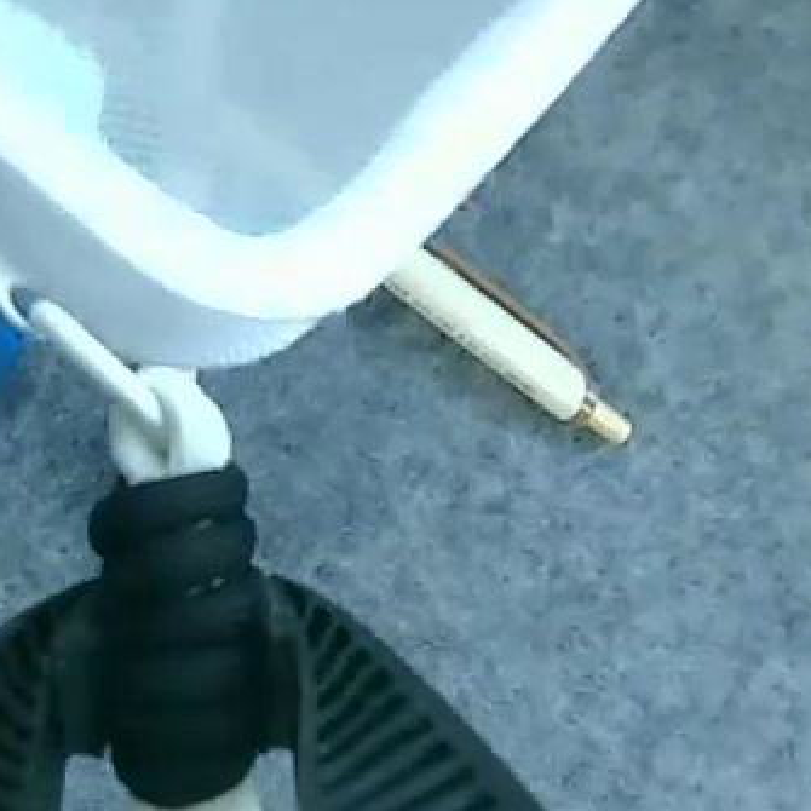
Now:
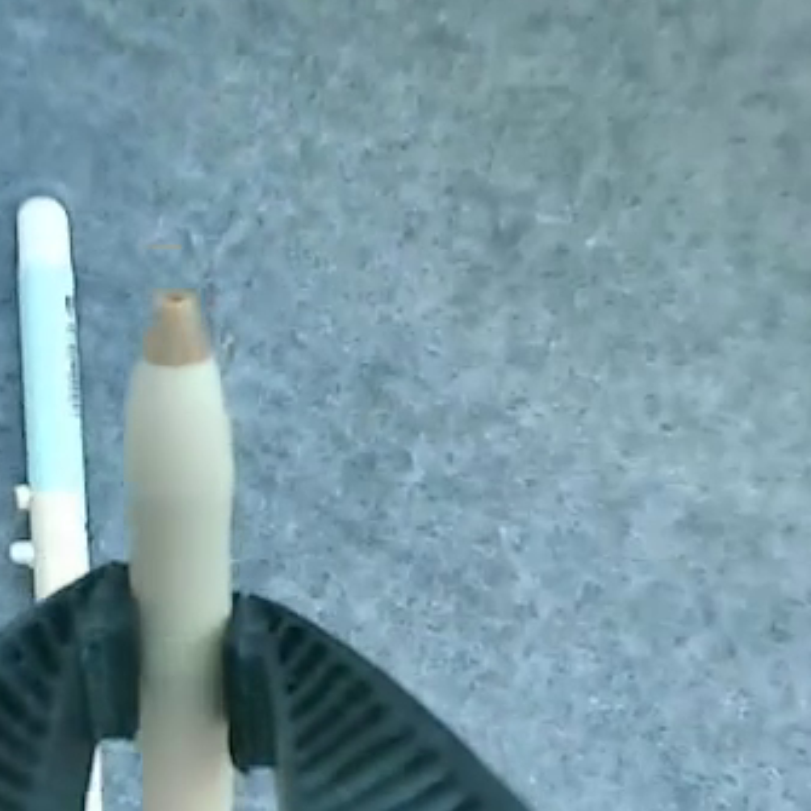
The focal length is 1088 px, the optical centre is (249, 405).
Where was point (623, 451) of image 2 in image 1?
[771, 259]
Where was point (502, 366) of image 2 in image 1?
[657, 151]
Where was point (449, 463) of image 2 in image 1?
[588, 242]
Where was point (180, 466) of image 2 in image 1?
moved
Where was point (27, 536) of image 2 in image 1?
hidden
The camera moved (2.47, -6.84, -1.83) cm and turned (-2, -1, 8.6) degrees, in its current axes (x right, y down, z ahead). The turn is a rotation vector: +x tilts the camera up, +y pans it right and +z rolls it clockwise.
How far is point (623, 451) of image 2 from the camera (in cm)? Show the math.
Same point in image 1: (771, 259)
Lens distortion: small
With the camera's turn undone = (771, 259) rotated by (2, 1, -8.6) degrees = (767, 140)
Disparity in y = 140 - 451 = -311 px
Pixels from centre = 140 - 405 = -265 px
Depth = (focal length * move down - pixels from centre * move ahead) / disparity = (1088 * (-6.84) - (-265) * (-1.83)) / (-311) = (-7441.92 - 484.95) / (-311) = -7926.87 / (-311) = 25.5 cm
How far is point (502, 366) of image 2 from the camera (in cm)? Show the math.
Same point in image 1: (657, 151)
Lens distortion: small
With the camera's turn undone = (657, 151) rotated by (2, 1, -8.6) degrees = (637, 48)
Disparity in y = 48 - 366 = -318 px
Pixels from centre = 48 - 405 = -357 px
Depth = (focal length * move down - pixels from centre * move ahead) / disparity = (1088 * (-6.84) - (-357) * (-1.83)) / (-318) = (-7441.92 - 653.31) / (-318) = -8095.23 / (-318) = 25.5 cm
